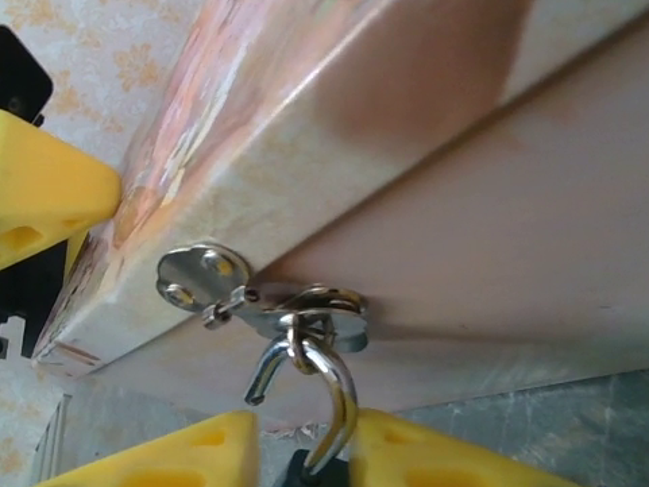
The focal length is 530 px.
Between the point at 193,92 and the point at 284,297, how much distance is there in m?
0.057

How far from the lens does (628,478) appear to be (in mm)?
92

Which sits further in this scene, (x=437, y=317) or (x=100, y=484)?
(x=437, y=317)

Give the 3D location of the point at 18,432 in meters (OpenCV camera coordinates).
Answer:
(-0.373, 0.230, 0.626)

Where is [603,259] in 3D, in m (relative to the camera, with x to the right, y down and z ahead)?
(0.037, 0.002, 0.070)

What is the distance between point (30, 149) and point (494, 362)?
0.424 feet

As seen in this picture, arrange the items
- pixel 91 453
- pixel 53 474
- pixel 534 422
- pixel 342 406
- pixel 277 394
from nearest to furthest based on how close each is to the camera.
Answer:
pixel 342 406 → pixel 534 422 → pixel 277 394 → pixel 91 453 → pixel 53 474

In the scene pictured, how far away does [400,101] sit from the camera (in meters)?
0.050

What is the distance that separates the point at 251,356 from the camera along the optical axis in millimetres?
124

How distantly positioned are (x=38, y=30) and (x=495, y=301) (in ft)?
2.025

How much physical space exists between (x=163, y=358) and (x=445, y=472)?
0.269 ft

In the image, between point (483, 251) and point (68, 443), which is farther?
point (68, 443)

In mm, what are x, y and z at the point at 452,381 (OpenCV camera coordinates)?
(28, 30, 117)

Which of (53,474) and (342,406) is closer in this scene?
(342,406)

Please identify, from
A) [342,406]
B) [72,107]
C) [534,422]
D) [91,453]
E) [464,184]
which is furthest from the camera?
[72,107]

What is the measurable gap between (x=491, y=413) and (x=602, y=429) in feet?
0.084

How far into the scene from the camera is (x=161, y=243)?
74 mm

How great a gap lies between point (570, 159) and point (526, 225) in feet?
0.042

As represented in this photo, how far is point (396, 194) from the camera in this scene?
6.4 cm

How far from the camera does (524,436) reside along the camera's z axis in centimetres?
11.1

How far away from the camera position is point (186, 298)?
84 mm

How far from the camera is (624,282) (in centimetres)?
7.4

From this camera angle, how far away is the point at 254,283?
8.3 centimetres
